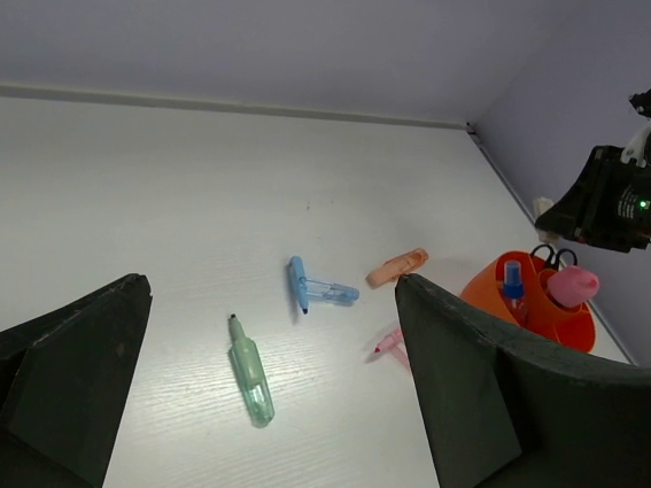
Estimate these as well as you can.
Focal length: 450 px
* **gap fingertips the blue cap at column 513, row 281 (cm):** 44.7
